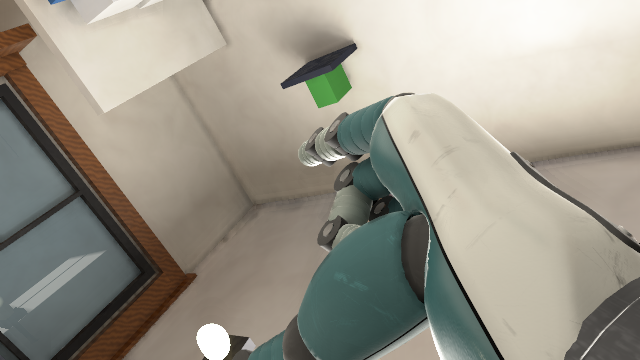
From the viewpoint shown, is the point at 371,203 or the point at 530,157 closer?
the point at 371,203

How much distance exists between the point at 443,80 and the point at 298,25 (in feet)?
3.36

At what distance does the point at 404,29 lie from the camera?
8.365 ft

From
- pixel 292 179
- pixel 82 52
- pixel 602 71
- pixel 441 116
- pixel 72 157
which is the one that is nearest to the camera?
pixel 441 116

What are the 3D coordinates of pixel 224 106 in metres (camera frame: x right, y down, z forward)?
(-0.810, -0.623, 3.621)

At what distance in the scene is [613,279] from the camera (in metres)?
0.07

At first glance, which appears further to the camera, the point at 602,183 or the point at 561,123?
the point at 561,123

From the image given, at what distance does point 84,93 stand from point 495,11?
90.01 inches

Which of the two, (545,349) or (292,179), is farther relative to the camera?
(292,179)

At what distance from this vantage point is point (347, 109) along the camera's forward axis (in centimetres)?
306.4

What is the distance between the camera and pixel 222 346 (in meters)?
1.86

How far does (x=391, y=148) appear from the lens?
0.401 ft

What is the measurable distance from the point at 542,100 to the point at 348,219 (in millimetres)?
2615

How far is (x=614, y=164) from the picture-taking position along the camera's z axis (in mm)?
2287

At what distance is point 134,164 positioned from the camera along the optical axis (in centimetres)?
331.3

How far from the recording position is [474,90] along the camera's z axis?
2.57 meters

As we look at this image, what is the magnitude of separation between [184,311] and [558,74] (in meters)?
2.82

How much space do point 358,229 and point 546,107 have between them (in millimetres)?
2687

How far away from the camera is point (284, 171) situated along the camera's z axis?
3.74m

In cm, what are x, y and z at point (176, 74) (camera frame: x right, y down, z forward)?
(-123.2, -90.6, 366.7)

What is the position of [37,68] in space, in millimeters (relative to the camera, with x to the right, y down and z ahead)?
(-1901, -750, 2874)

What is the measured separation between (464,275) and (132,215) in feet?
11.21

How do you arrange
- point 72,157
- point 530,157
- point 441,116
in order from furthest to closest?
point 72,157
point 530,157
point 441,116
